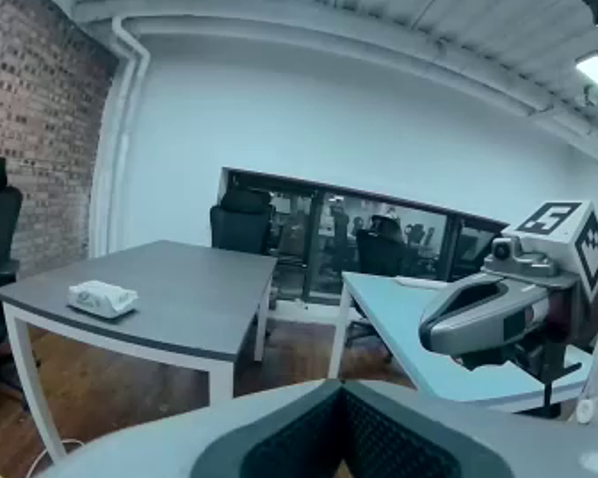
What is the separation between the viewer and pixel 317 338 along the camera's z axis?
7.424ft

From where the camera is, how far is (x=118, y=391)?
1.286 metres

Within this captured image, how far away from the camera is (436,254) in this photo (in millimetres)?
2758

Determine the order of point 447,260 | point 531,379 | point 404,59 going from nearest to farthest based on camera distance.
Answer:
point 531,379 < point 404,59 < point 447,260

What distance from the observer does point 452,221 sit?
8.798 feet

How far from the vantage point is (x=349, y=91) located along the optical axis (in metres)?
2.308

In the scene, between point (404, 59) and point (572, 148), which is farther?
point (572, 148)

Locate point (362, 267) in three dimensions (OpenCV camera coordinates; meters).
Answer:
(0.508, 0.230, 2.117)

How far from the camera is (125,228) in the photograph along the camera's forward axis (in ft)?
7.753

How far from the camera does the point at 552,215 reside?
0.613 feet

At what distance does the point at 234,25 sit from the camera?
1.762 metres

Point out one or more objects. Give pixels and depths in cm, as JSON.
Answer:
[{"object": "wet wipes pack", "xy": [102, 299], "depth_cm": 59.6}, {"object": "grey table", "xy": [180, 310], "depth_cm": 75.3}]

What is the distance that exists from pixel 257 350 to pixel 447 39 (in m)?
3.136

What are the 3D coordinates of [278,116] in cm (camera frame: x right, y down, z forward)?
(-19.9, -110.2, 232.1)

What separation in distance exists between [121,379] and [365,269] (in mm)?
1865

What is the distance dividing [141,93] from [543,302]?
305.3cm

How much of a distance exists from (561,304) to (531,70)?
10.178ft

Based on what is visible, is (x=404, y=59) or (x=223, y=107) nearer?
(x=404, y=59)
